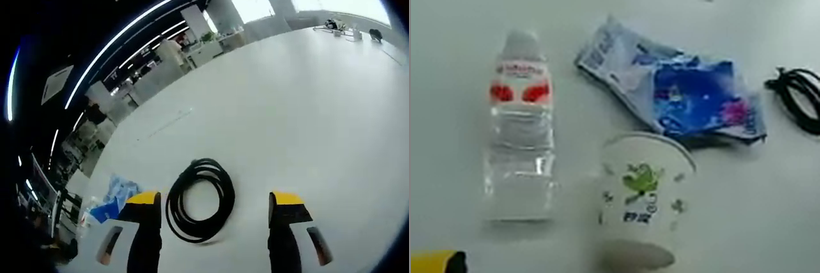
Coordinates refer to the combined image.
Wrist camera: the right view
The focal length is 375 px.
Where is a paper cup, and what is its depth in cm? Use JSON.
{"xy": [647, 199], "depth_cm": 23.0}
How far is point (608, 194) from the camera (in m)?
0.236
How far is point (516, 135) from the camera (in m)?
0.231
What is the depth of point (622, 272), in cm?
24.0
